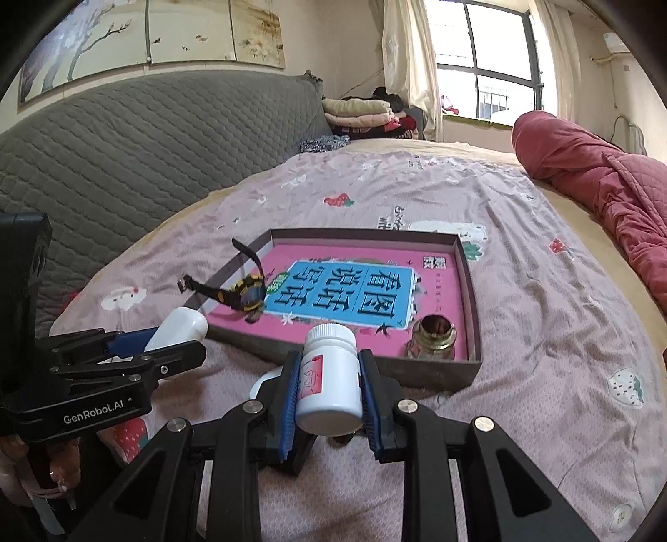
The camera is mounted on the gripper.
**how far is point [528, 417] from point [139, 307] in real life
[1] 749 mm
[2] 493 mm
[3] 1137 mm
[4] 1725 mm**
2

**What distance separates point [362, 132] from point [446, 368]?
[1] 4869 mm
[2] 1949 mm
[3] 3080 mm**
2

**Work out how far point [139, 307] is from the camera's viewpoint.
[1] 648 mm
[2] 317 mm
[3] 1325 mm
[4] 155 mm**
2

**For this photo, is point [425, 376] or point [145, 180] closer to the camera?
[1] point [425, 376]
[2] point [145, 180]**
1

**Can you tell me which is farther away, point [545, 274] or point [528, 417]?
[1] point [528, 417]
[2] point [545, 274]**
2

